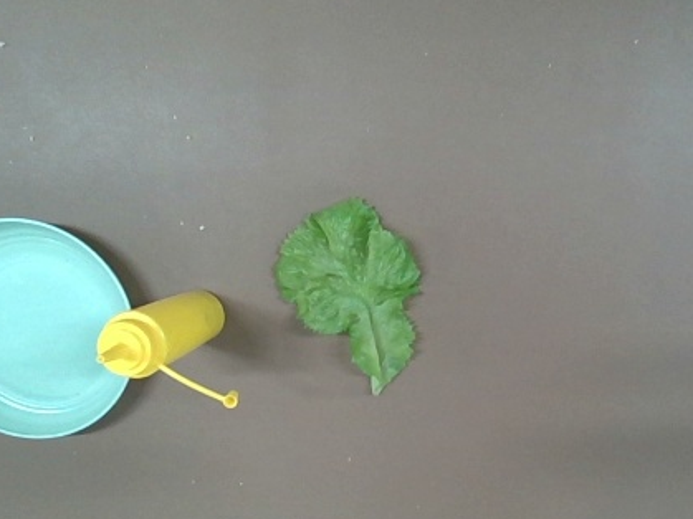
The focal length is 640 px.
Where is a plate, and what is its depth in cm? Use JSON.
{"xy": [14, 301], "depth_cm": 57.5}
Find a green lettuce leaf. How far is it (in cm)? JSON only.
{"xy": [348, 273], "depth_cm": 55.5}
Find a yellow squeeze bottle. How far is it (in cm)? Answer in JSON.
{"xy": [143, 339], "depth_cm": 42.9}
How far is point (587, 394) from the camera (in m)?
0.581
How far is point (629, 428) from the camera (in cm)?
58.6
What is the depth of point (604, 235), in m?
0.554
